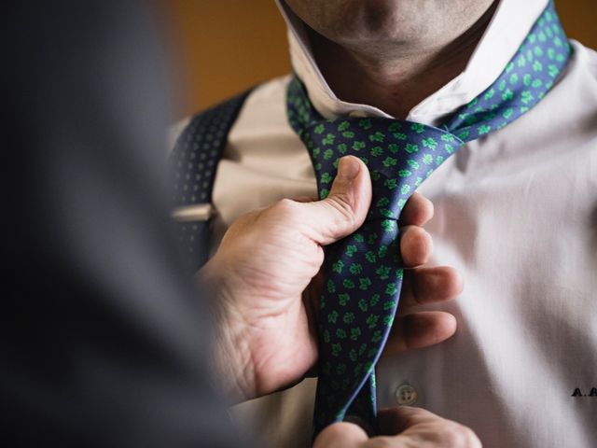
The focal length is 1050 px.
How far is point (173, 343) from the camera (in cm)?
27.0
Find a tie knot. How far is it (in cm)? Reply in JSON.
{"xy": [381, 155], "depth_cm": 42.1}
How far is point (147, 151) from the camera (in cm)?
26.4
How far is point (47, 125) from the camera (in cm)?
25.7
